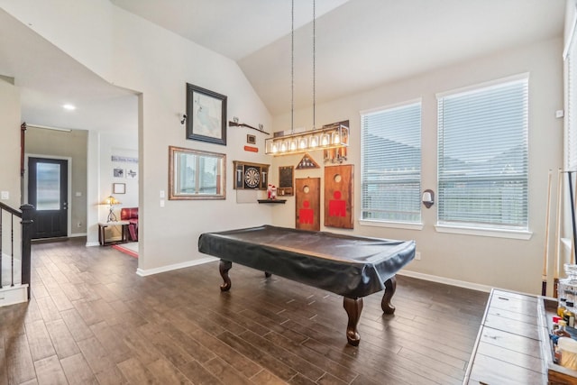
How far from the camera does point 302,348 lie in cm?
217

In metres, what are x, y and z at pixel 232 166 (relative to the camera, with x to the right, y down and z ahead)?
(-1.16, -0.54, 5.36)

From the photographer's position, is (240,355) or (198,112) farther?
(198,112)

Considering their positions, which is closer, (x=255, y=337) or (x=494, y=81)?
(x=255, y=337)

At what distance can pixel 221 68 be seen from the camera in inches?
202

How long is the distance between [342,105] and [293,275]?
3719 millimetres

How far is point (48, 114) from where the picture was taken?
5406 millimetres

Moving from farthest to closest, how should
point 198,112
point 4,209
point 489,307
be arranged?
point 198,112, point 4,209, point 489,307

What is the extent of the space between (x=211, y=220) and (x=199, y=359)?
3193mm

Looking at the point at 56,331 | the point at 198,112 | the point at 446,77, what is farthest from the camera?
the point at 198,112

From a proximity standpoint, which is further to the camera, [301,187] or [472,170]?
[301,187]

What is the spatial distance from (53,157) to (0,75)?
4859 millimetres

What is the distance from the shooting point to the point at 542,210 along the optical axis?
10.3 feet

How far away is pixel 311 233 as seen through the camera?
3.65 m

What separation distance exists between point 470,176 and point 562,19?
1922 mm

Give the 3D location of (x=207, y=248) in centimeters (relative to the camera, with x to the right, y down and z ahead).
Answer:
(-101, 70, 326)

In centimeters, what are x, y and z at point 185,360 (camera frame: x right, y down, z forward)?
(-80, 129, 200)

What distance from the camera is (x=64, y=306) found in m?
2.95

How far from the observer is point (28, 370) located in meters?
1.89

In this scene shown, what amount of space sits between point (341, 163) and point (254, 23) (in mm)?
2761

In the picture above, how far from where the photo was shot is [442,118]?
3.90 meters

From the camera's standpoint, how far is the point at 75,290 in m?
3.42

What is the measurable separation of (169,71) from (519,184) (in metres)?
5.41
